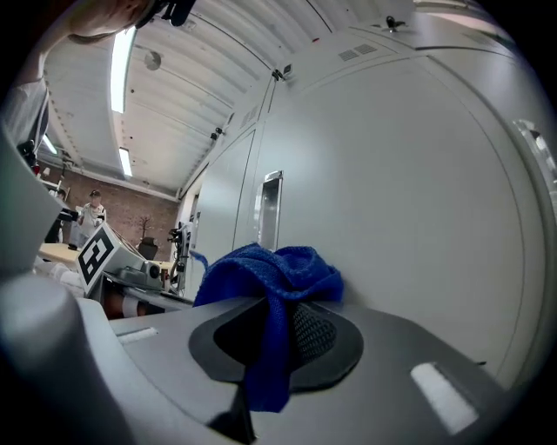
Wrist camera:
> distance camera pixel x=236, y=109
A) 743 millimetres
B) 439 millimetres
B
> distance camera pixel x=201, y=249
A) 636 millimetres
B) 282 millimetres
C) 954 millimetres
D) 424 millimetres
B
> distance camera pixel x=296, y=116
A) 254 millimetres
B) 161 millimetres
B
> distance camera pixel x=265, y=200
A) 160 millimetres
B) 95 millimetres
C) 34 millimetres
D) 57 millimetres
A
